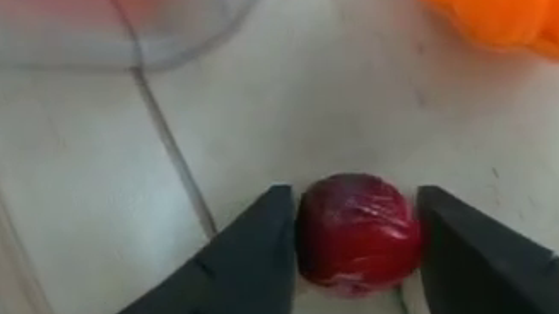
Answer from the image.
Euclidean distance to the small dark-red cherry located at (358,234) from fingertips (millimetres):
15
